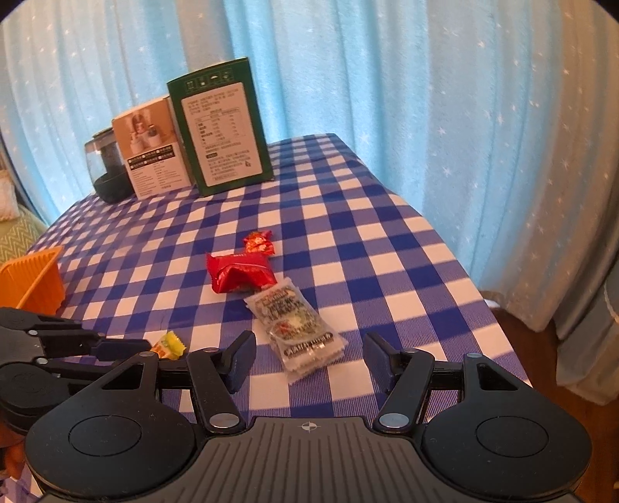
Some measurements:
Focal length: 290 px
The red candy at (241, 271) — how wide is it in reality in inches?

1.3

Before I go further, how long is the red candy at (241, 271) in inches?

2.2

